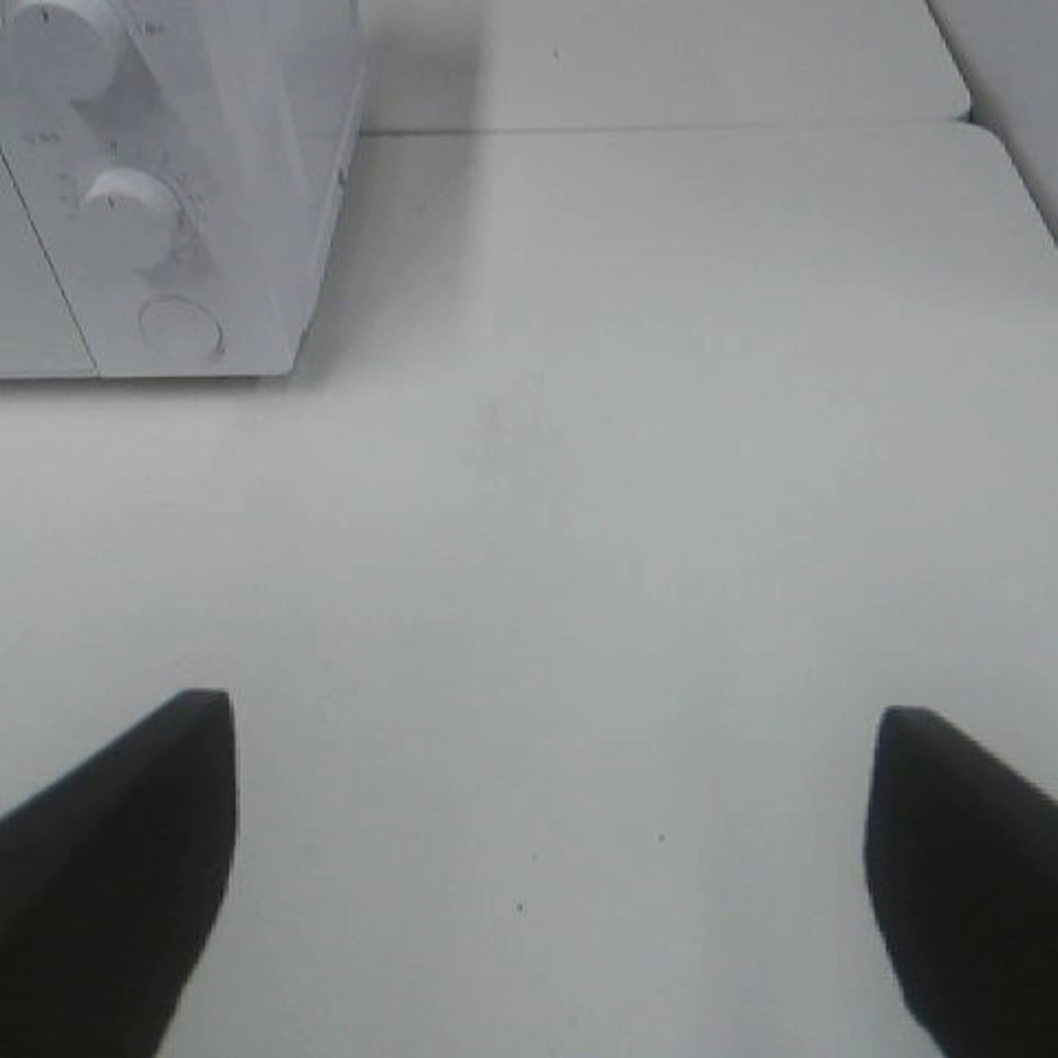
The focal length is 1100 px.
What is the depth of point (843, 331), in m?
0.555
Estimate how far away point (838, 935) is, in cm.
35.5
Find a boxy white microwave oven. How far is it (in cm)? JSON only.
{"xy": [102, 181], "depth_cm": 44.4}
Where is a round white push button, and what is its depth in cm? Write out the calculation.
Pixel: (179, 329)
Endpoints: (142, 330), (221, 330)
Apparent size = 221 - 142 = 79 px
Actual size ≈ 3.6 cm
Depth = focal length × actual size / apparent size = 1100 × 3.6 / 79 = 50.1 cm
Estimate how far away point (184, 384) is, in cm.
54.9
